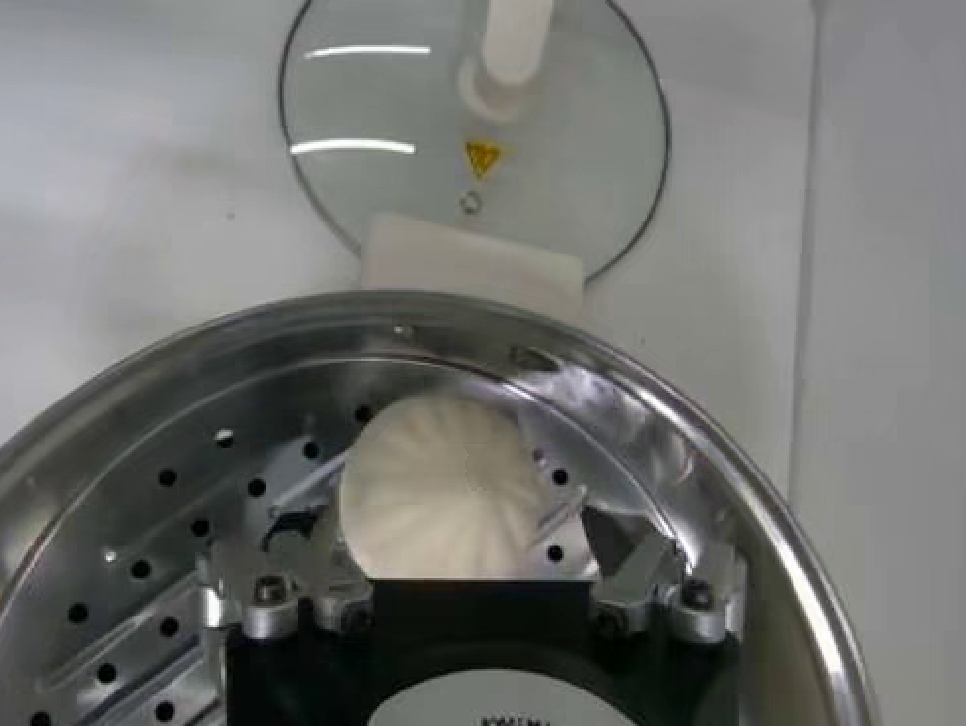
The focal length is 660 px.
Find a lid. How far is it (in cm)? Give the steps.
Position in the image: (387, 180)
Edges: (286, 143), (669, 143)
Apparent span = 669 - 286 = 383 px
Actual span ≈ 28.6 cm
Distance = focal length * actual span / apparent span = 660 * 28.6 / 383 = 49.3 cm
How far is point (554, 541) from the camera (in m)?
0.267
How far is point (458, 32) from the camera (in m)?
0.488
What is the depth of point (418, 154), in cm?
46.1
